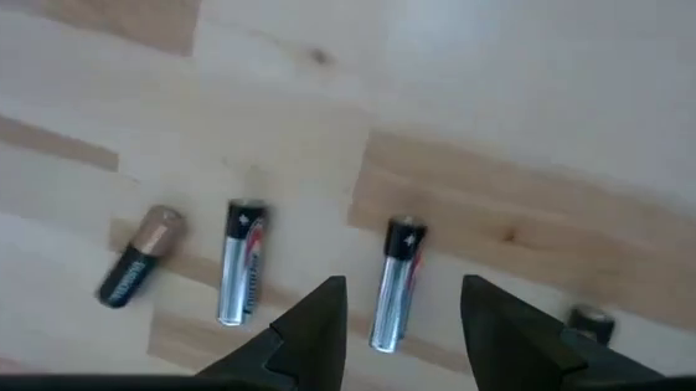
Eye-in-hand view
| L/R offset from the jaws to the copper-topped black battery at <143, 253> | Left 10.0 centimetres |
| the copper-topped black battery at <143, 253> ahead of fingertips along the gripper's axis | 5.2 centimetres |
